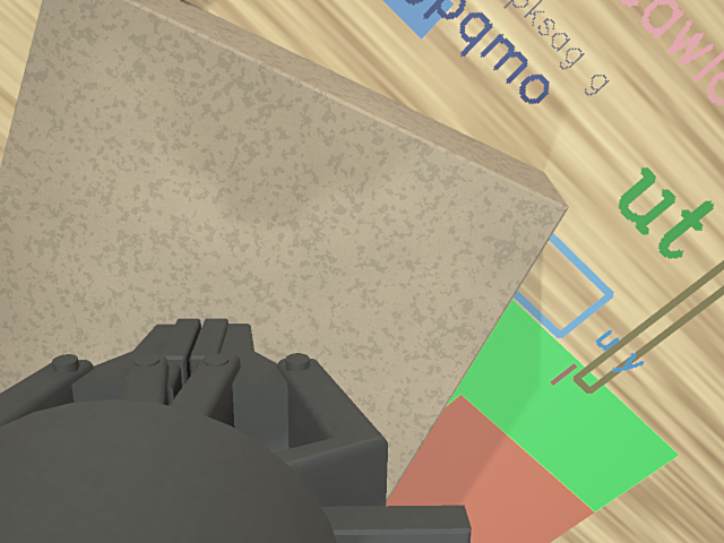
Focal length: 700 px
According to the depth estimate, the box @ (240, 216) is 0.195 meters from the camera.
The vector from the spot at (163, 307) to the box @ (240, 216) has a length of 0.038 meters.
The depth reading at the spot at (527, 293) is 0.241 meters.
